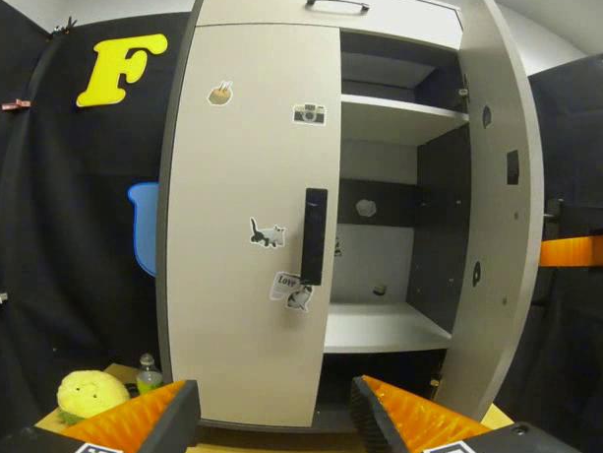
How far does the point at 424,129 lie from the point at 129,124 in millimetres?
790

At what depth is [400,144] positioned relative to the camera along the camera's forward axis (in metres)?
0.743

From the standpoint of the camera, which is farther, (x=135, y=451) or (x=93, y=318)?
(x=93, y=318)

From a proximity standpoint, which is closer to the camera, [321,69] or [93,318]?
[321,69]

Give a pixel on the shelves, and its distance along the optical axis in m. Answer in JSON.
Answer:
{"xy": [382, 330], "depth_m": 0.573}

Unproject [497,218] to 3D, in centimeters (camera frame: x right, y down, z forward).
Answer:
(28.8, -1.6, 39.8)

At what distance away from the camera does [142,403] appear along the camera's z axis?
4.16 inches

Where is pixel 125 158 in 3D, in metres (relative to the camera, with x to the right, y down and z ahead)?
(-0.504, -0.231, 0.790)

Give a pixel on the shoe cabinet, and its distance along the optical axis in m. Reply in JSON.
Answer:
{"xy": [274, 202], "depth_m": 0.451}

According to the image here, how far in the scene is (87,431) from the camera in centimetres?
7.1

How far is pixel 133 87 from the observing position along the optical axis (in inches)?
30.58

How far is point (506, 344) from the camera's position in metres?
0.330

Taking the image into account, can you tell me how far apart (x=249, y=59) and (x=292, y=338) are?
0.510 m

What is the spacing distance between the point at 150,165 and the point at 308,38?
0.592 meters

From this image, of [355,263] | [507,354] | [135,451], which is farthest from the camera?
[355,263]

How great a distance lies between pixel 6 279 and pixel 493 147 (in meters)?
1.304

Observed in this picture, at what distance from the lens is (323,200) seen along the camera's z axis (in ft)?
1.370

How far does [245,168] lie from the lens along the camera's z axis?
44.6 centimetres

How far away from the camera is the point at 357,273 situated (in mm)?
772
